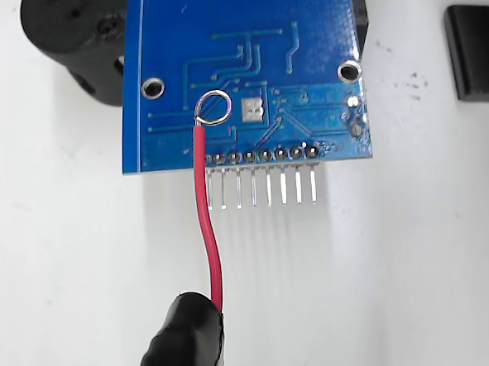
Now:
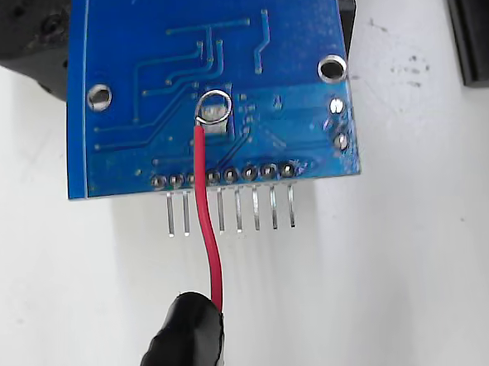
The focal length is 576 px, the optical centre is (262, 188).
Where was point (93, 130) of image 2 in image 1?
[146, 115]
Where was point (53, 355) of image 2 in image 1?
[79, 335]
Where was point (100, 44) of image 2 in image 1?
[154, 43]
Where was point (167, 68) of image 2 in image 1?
[212, 66]
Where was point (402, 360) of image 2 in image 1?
[402, 340]
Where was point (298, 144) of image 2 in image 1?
[321, 131]
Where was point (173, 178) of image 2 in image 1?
[217, 156]
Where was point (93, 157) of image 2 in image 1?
[146, 137]
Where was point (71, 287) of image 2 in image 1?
[101, 271]
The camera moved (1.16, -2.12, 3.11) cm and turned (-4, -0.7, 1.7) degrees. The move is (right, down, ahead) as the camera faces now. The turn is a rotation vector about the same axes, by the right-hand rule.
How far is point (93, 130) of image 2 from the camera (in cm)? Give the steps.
Match in image 1: (146, 115)
Lens distortion: too large to triangulate
Depth ≈ 16.7 cm
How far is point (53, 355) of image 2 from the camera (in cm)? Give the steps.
Match in image 1: (79, 335)
Lens distortion: too large to triangulate
Depth ≈ 24.3 cm
